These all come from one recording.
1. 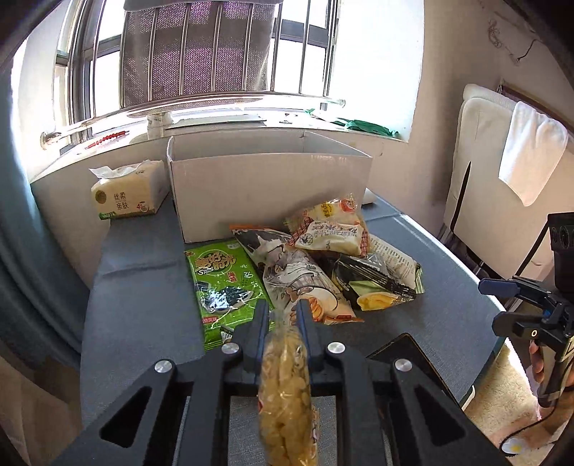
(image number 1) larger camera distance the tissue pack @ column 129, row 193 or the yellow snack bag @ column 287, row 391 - the tissue pack
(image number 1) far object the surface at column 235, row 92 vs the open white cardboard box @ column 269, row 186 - the surface at column 235, row 92
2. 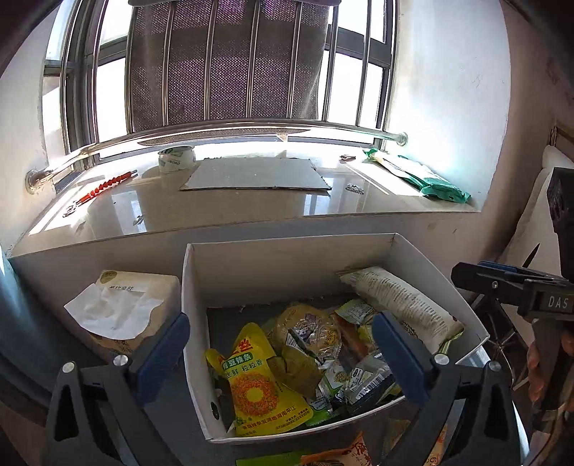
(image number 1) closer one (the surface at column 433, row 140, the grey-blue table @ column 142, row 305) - the grey-blue table @ column 142, row 305
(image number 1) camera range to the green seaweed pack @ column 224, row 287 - 8 inches
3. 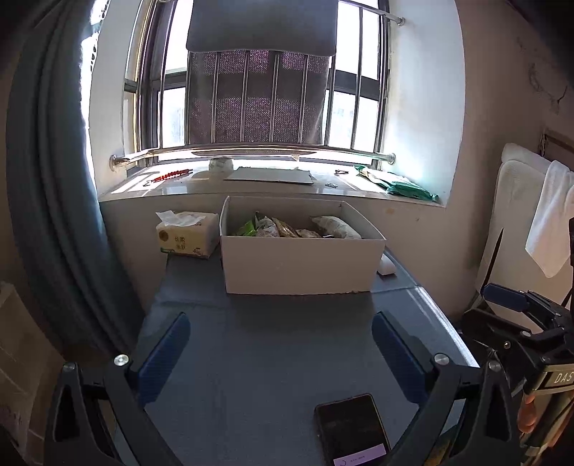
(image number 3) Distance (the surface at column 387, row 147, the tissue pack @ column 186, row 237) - 42 inches
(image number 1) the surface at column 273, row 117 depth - 28 inches
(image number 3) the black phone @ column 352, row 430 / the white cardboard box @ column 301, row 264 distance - 11 inches
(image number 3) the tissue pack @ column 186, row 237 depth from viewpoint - 18 inches
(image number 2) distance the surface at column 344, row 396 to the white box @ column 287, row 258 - 7 inches
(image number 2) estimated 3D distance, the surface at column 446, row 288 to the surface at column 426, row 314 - 2 inches
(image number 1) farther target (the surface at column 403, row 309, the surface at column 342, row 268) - the surface at column 403, row 309
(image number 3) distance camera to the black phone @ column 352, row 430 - 7 inches
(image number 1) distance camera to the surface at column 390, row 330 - 8 inches
